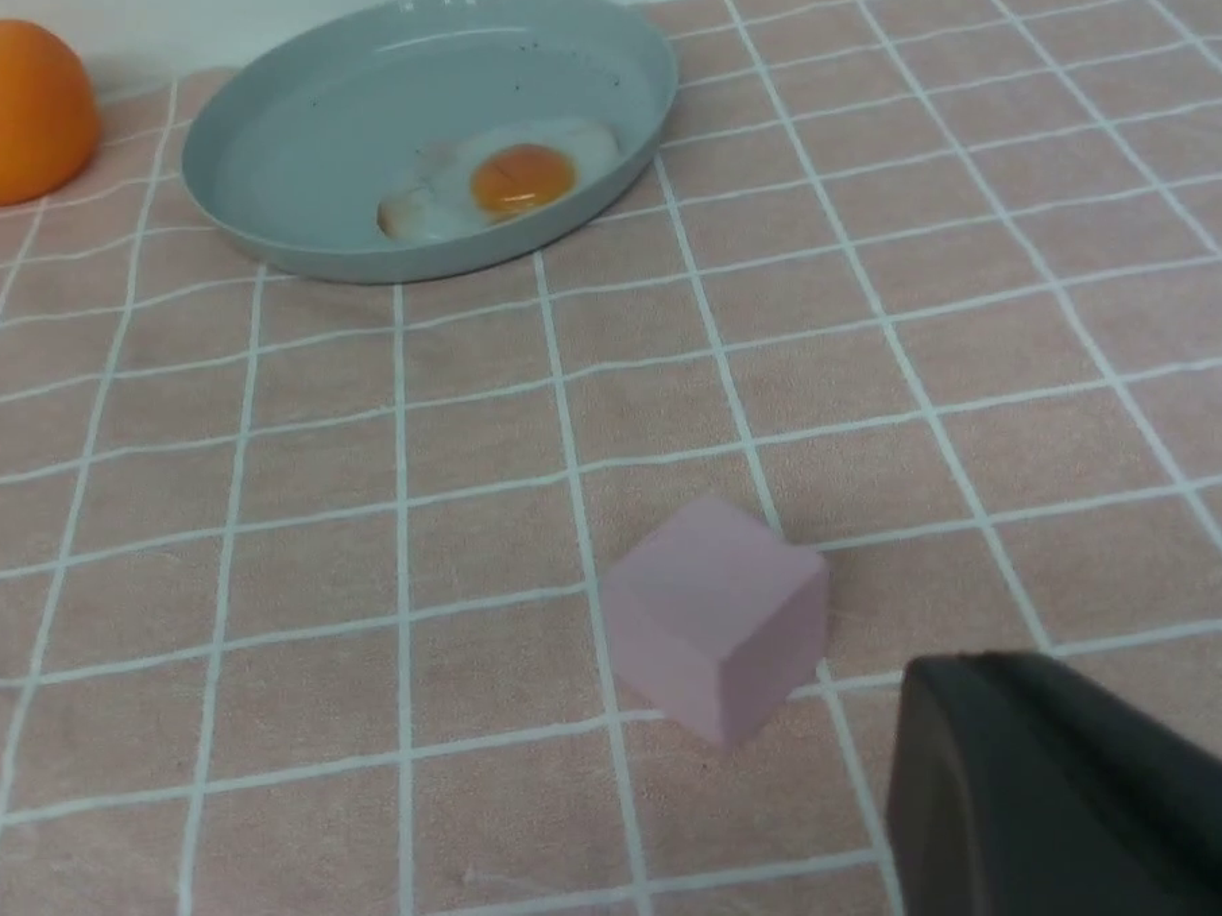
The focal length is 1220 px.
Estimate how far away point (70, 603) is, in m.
0.332
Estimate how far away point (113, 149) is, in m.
0.517
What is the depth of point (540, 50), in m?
0.510
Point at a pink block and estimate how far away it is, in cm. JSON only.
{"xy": [712, 619], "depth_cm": 24.5}
